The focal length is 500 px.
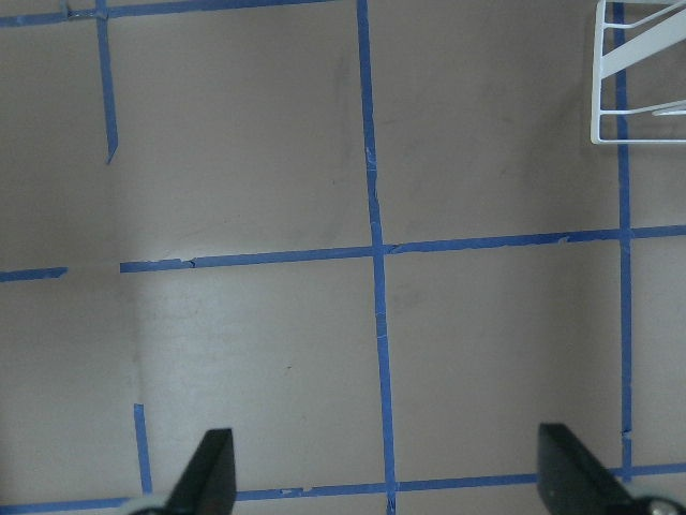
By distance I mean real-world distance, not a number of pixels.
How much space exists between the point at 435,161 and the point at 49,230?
0.377 meters

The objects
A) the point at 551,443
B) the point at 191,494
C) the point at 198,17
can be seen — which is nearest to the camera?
the point at 191,494

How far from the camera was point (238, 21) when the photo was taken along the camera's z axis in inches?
18.23

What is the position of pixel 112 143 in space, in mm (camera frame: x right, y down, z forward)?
(-222, -109, 474)

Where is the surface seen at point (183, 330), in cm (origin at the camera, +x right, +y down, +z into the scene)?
(-15.8, 7.2, 49.0)

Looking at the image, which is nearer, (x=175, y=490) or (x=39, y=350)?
(x=175, y=490)

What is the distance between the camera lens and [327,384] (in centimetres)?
49.4

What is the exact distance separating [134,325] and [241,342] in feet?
0.349

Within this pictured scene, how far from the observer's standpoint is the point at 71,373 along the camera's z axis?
49.4 centimetres

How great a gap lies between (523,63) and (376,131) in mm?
150

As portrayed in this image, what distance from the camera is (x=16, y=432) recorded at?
50.0 cm

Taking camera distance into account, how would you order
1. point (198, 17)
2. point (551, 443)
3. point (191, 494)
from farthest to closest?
point (198, 17) > point (551, 443) > point (191, 494)

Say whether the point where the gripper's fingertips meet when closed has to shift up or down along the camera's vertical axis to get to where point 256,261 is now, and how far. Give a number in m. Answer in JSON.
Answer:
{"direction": "up", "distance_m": 0.054}

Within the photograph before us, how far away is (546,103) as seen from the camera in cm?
46.8

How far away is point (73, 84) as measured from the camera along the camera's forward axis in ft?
1.538

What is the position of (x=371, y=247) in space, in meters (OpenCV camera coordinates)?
(0.025, -0.010, 0.481)

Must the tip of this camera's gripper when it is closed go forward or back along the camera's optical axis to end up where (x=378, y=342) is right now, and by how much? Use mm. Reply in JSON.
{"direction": "forward", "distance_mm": 330}

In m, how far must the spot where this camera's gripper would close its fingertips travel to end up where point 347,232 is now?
0.331

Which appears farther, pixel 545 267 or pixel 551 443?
pixel 545 267

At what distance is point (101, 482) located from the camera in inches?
19.84

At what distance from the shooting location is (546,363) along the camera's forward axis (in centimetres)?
49.1

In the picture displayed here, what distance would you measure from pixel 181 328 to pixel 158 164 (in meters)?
0.160

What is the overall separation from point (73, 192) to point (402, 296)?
0.332 m

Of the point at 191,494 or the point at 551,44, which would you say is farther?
the point at 551,44

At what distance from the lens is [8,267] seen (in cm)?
48.5

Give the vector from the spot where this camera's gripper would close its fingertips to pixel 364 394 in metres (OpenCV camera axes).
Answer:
(0.008, 0.078, 0.334)

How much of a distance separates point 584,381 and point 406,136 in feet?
0.974
